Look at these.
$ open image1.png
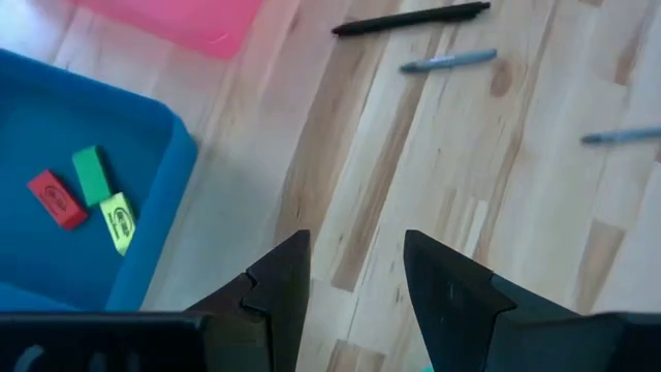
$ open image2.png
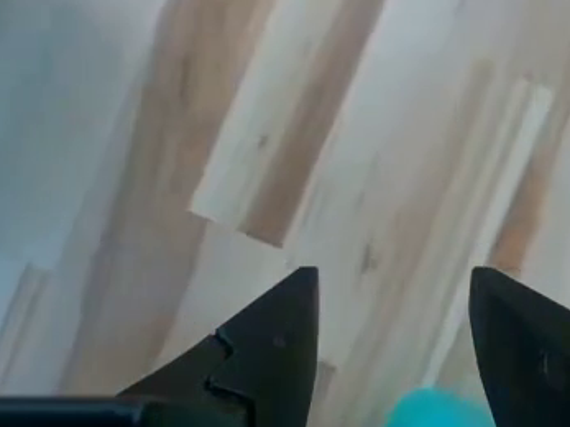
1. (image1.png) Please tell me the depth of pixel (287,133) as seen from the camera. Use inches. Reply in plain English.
Its depth is about 11.5 inches.
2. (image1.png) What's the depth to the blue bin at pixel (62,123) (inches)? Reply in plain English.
The depth is 11.1 inches.
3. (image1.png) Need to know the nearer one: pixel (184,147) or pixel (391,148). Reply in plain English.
Going with pixel (184,147).
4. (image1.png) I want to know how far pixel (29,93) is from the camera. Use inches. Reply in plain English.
It's 11.1 inches away.
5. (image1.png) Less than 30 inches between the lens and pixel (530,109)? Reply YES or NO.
YES.
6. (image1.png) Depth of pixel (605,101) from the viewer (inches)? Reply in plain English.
Pixel (605,101) sits about 12.0 inches away.
